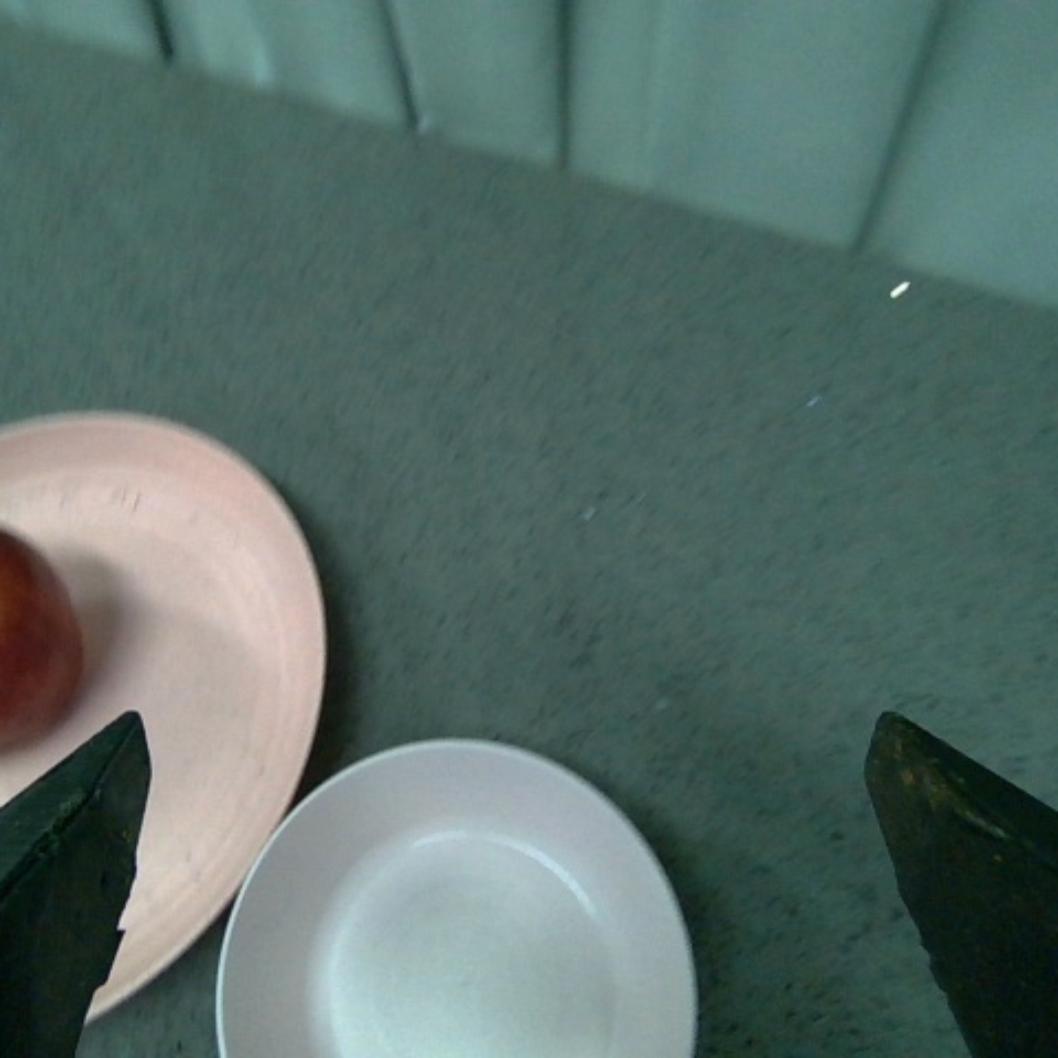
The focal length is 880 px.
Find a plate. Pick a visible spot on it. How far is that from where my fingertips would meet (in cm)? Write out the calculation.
Where the fingertips would meet: pixel (488, 737), depth ≈ 10.0 cm
Plate: pixel (455, 902), depth ≈ 27.3 cm
Ahead = object depth - fingertip depth = 27.3 - 10.0 = 17.3 cm
Right of the fingertips ≈ 0.3 cm
Down from the fingertips ≈ 9.1 cm
Distance = √(ahead² + right² + down²) = √(17.3² + 0.3² + 9.1²) = 19.5 cm
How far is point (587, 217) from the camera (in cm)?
44.3
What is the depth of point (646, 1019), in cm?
24.1
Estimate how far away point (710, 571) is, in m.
0.33
